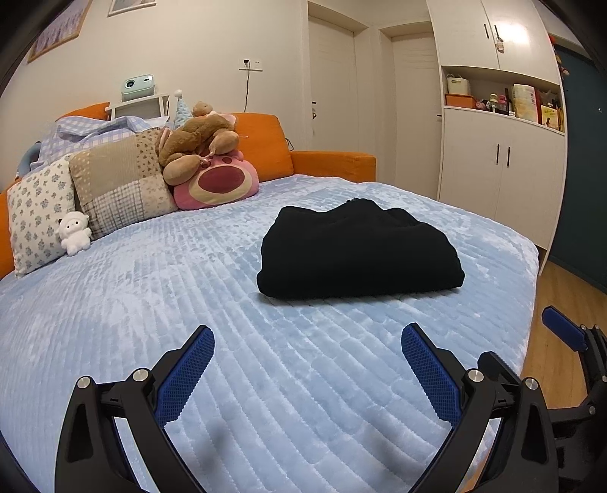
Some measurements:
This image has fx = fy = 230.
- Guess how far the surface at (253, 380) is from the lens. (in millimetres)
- 178 millimetres from the camera.
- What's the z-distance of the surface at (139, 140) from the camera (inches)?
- About 24.4 inches.
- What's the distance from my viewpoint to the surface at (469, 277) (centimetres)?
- Roughly 29.2 centimetres from the viewpoint.
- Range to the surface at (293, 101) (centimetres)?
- About 141.1 centimetres.
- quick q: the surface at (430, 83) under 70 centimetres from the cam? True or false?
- false
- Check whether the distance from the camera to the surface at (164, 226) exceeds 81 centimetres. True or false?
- false
